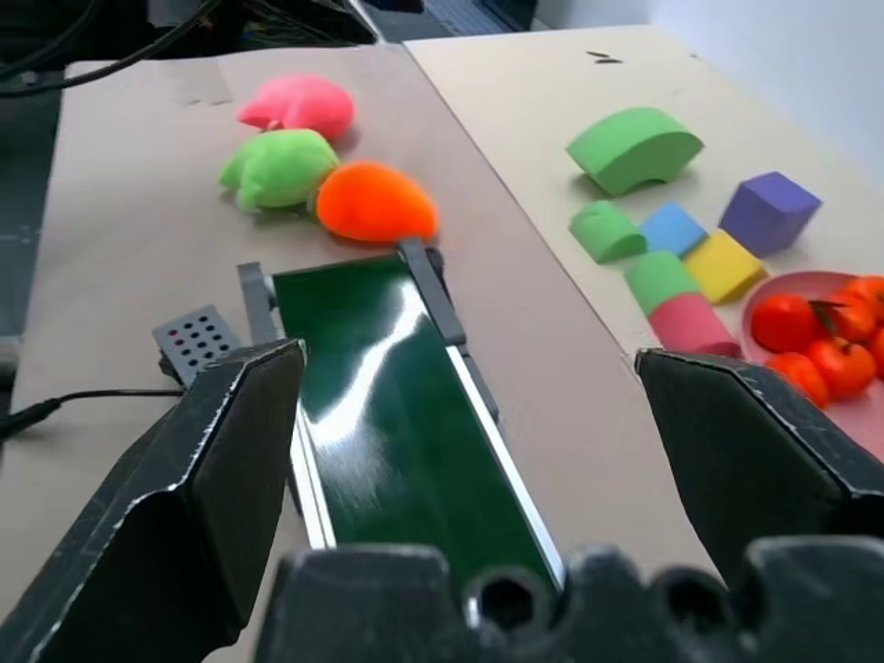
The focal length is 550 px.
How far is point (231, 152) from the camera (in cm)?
52.8
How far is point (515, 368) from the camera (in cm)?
37.8
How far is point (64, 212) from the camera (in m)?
0.45
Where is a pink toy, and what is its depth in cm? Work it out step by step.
Pixel: (297, 104)
Edges: (254, 96), (354, 112)
Span in the image = sqrt((354 - 254)^2 + (112 - 96)^2) = 101 px
Real span: about 9.5 cm
Distance = focal length * real span / span in the image = 550 * 9.5 / 101 = 51.7 cm
